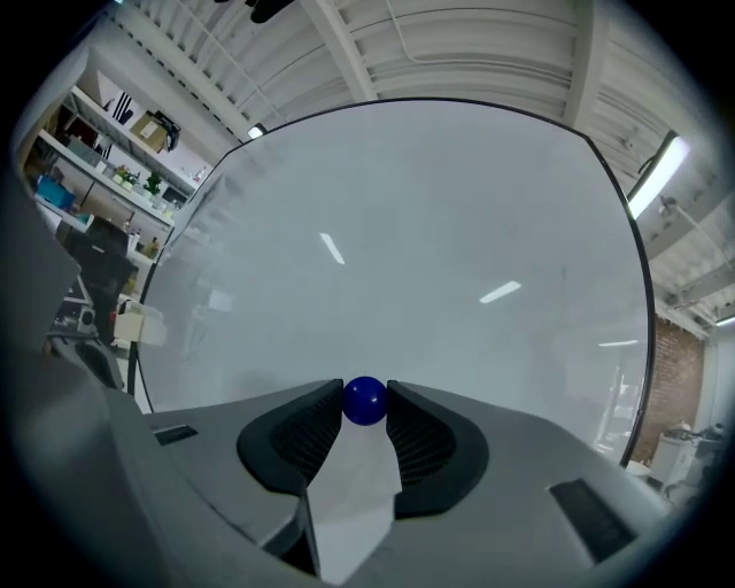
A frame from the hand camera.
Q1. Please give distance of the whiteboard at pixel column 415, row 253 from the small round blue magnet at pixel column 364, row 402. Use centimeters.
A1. about 15.1 centimeters

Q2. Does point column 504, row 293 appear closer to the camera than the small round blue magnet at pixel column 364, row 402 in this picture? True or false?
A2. false

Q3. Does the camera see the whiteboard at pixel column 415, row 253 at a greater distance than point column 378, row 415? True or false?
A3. true

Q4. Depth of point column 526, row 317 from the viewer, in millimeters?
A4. about 135 millimeters

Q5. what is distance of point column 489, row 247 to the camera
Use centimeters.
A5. about 16.4 centimeters

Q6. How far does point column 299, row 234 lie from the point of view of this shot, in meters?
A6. about 0.225 meters

